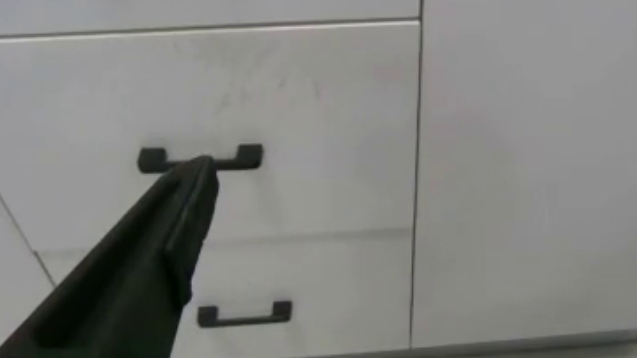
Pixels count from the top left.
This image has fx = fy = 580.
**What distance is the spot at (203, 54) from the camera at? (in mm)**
468 mm

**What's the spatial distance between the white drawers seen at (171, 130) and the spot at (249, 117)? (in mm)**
68 mm

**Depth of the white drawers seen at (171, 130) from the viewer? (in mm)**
513 mm

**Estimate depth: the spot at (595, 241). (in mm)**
597 mm

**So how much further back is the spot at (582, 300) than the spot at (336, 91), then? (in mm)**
173 mm

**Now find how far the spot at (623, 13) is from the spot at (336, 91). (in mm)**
241 mm

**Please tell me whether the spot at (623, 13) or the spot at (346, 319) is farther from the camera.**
The spot at (346, 319)

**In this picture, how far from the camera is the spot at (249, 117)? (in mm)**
502 mm

